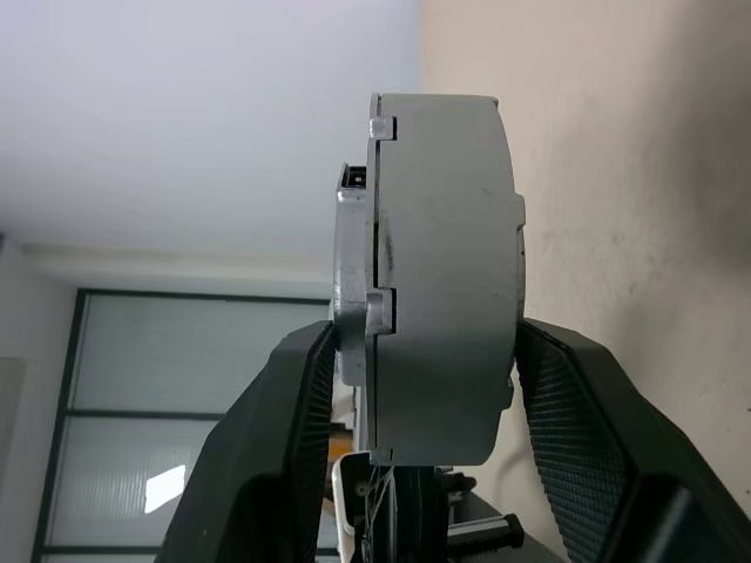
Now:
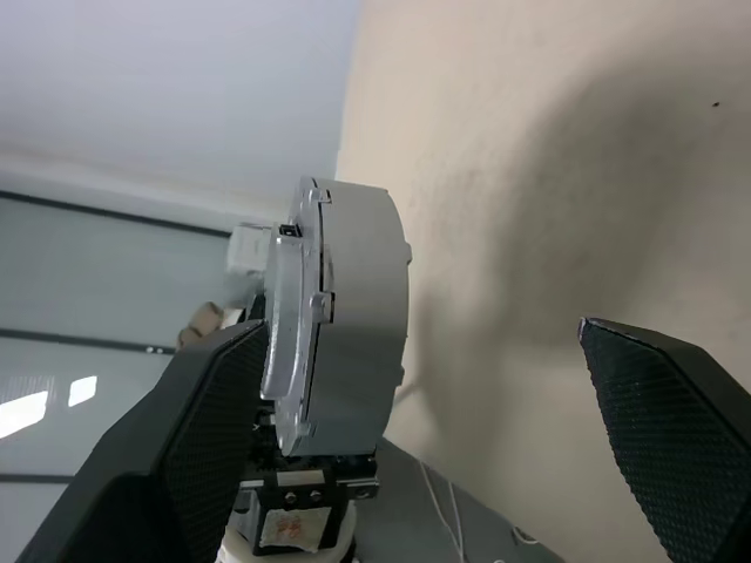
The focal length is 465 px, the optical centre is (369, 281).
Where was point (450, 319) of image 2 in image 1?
hidden
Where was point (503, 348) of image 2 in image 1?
hidden
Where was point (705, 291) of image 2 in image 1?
out of view
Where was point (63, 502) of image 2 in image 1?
on the gripper
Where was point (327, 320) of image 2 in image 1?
moved
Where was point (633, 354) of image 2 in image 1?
on the gripper
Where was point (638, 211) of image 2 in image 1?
out of view
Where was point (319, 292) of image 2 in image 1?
moved
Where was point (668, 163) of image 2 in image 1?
out of view
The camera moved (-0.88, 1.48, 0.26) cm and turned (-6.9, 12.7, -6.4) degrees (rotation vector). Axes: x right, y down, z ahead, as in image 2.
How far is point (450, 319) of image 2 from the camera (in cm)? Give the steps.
Match in image 1: hidden, so can't triangulate
Depth ≈ 25.4 cm
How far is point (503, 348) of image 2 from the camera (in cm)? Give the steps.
Match in image 1: hidden, so can't triangulate
Depth ≈ 20.0 cm
